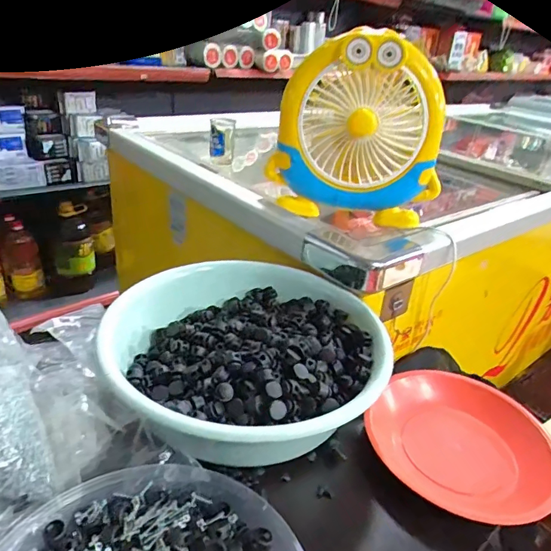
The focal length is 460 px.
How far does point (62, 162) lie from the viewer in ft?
5.71

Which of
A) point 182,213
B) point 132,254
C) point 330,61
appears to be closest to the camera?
point 330,61

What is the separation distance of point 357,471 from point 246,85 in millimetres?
1951

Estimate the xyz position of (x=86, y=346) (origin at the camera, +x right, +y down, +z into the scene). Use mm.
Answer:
(-197, 74, 487)

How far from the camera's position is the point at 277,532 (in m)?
0.37

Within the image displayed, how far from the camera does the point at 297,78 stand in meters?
0.69

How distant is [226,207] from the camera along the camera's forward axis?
2.542 ft

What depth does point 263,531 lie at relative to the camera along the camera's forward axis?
0.38 meters

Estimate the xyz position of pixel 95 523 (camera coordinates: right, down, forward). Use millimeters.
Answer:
(-143, 198, 370)

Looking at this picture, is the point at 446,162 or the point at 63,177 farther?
the point at 63,177

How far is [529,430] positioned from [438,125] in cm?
43.1

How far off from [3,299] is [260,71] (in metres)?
1.43

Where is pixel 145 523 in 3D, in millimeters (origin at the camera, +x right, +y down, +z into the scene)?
(-105, 201, 375)

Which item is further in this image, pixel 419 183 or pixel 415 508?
pixel 419 183

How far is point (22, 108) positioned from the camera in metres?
1.72

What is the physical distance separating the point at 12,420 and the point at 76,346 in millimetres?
109

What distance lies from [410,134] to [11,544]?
2.216ft

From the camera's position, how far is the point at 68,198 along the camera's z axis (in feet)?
6.02

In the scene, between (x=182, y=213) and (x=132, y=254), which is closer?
(x=182, y=213)

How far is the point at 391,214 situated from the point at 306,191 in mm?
142

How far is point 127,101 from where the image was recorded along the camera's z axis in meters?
2.00

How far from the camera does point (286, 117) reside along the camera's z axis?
711 millimetres

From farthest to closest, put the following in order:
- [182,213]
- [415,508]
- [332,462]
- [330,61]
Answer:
[182,213]
[330,61]
[332,462]
[415,508]
